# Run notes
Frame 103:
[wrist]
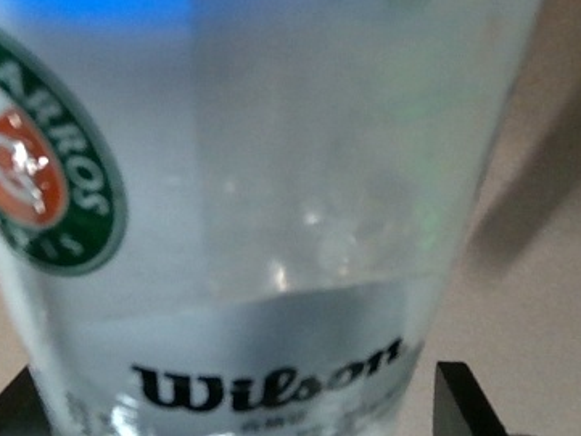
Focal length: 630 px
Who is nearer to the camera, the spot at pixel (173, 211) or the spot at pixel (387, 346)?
It looks like the spot at pixel (173, 211) is nearer.

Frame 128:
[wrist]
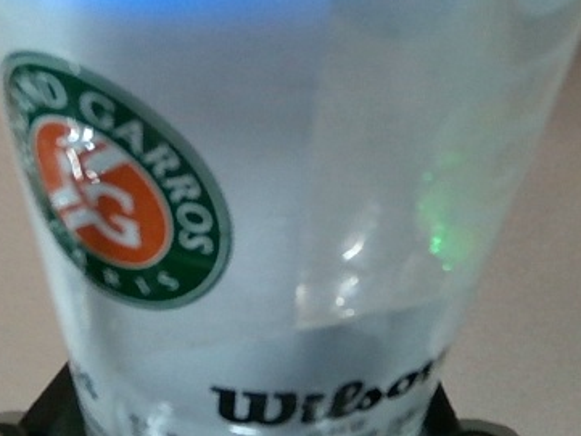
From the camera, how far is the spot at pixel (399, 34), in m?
The depth is 0.072m.

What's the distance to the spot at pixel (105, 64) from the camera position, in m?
Close to 0.069m.

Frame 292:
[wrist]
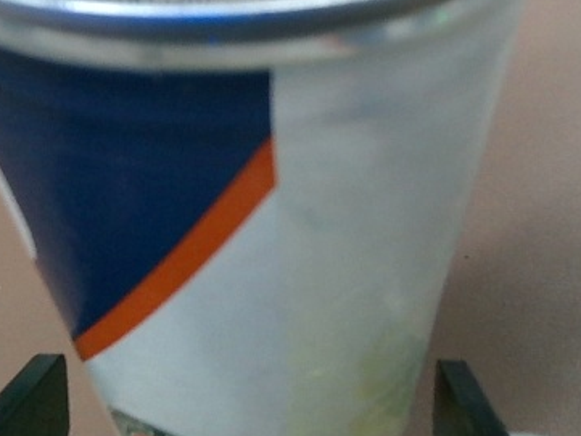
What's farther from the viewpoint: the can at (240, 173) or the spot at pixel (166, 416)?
Looks like the spot at pixel (166, 416).

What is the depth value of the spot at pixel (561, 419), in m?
Its depth is about 0.241m.

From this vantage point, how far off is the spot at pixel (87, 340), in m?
It's about 0.093m away.

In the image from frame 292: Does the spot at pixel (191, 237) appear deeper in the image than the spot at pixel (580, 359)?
No.

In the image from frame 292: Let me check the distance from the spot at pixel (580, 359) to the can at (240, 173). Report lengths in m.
Close to 0.241m.

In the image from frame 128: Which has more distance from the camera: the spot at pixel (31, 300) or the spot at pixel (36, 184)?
The spot at pixel (31, 300), it's more distant.

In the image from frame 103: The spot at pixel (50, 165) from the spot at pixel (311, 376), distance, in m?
Roughly 0.058m.

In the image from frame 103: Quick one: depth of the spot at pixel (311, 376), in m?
Somewhere near 0.115m.

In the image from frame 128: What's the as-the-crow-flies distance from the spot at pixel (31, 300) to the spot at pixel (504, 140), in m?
They're about 0.244m apart.

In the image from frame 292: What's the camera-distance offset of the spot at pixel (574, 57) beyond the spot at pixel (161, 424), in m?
Close to 0.290m.

